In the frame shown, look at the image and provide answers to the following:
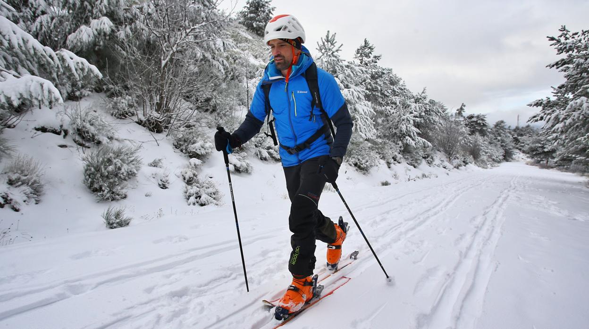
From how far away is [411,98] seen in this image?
827 inches

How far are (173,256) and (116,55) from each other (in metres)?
6.84

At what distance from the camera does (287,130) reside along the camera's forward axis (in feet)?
7.71

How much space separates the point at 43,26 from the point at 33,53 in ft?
9.79

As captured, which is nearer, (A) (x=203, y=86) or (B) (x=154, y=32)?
(B) (x=154, y=32)

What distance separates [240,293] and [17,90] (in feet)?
13.0

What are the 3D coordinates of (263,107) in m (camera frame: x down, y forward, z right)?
(-0.57, 2.53, -0.31)

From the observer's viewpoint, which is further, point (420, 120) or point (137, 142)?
point (420, 120)

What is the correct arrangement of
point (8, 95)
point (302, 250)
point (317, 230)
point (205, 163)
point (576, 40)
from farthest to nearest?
point (576, 40) > point (205, 163) > point (8, 95) > point (317, 230) > point (302, 250)

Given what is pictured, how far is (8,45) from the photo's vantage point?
3.64m

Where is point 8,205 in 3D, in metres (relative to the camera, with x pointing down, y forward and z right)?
(0.58, 3.62, -4.09)

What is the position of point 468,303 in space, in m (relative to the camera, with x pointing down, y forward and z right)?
(1.12, 2.04, 1.40)

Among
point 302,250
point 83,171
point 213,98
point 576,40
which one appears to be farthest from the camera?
point 576,40

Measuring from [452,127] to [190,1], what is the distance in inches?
1094

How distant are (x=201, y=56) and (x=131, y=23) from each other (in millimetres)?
2079

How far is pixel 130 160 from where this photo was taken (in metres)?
5.35

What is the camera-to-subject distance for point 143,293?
6.76ft

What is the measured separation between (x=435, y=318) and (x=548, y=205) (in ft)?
25.3

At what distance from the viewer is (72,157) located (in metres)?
4.86

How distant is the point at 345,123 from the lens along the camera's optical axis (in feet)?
7.28

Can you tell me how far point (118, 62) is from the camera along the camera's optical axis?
7.46 metres

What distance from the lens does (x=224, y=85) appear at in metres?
9.85

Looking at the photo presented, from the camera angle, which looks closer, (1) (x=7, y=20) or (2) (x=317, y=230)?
(2) (x=317, y=230)
